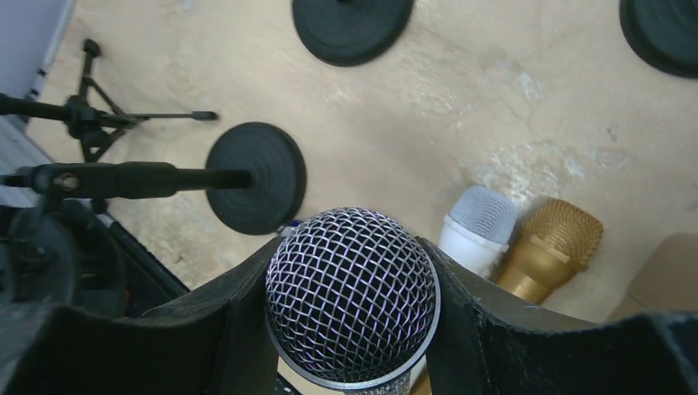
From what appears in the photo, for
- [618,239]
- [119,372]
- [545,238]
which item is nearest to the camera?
[119,372]

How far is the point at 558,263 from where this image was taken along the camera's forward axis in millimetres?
234

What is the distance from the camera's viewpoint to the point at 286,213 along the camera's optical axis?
0.331m

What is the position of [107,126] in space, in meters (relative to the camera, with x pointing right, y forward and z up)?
(-0.257, 0.365, 0.079)

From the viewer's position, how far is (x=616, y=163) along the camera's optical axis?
0.257 metres

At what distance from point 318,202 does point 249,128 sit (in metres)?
0.096

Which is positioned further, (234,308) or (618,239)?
(618,239)

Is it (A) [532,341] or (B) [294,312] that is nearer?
(A) [532,341]

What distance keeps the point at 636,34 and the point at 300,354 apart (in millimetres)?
297

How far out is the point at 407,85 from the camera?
0.991ft

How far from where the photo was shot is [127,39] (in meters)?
0.400

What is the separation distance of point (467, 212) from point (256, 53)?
25.2cm

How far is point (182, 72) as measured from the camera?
0.378 metres

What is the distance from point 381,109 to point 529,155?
126mm

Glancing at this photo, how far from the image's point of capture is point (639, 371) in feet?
0.118

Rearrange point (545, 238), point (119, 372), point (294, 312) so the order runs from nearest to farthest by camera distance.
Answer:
1. point (119, 372)
2. point (294, 312)
3. point (545, 238)

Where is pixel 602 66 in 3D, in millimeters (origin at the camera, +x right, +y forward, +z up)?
(179, 256, 99)

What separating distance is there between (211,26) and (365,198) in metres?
0.239

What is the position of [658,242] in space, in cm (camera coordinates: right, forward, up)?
(21.5, 25.1, -2.8)

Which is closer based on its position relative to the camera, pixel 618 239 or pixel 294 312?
pixel 294 312

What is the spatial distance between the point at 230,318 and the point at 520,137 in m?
0.264

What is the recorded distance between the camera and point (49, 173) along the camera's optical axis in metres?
0.176

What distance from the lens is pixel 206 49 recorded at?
366 millimetres
